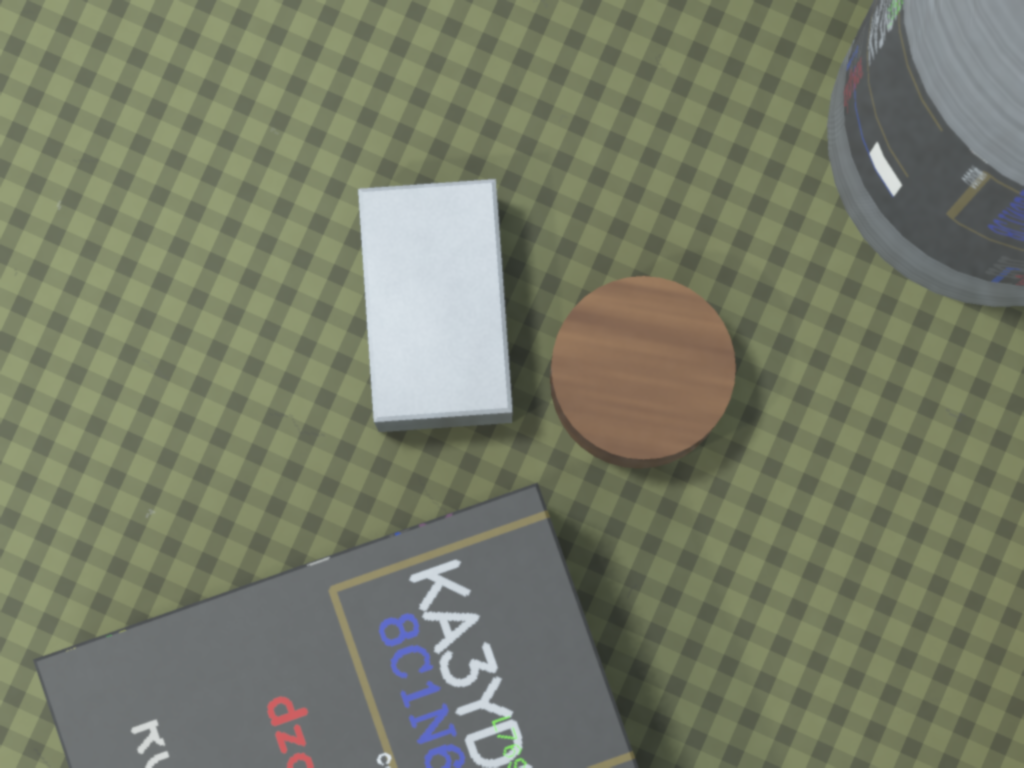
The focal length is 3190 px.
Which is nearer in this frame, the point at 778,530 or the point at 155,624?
the point at 155,624

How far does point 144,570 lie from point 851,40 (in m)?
0.22

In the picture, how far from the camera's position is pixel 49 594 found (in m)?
0.79

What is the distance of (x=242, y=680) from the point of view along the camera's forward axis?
72.9cm

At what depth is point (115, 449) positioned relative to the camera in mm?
797

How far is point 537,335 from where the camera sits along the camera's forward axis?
0.80m

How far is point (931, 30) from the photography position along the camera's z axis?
62.2cm

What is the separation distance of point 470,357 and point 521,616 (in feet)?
0.24

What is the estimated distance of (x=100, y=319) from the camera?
0.80 m

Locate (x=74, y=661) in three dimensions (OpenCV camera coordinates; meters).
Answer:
(-0.100, 0.063, 0.729)

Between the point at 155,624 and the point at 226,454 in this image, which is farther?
the point at 226,454

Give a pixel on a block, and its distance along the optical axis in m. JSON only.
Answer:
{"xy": [435, 305], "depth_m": 0.770}

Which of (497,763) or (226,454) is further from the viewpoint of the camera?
(226,454)

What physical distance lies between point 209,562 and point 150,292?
69 mm

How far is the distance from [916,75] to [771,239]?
154mm

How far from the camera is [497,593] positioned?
2.398ft

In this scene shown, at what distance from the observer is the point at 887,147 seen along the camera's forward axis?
0.71 metres

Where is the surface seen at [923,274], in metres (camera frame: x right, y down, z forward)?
(0.101, -0.027, 0.786)
